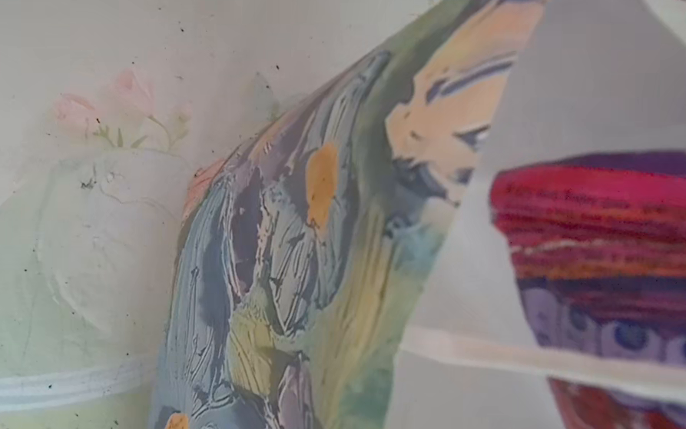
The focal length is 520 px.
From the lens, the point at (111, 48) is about 13.3 inches away.
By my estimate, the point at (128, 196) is 12.8 inches from the camera.
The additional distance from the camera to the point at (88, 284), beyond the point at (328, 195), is 8.1 inches.
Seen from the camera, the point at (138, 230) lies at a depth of 12.8 inches.
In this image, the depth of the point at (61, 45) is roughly 12.9 inches.
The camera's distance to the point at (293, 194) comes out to 4.8 inches.
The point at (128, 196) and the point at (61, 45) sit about 3.7 inches from each other.
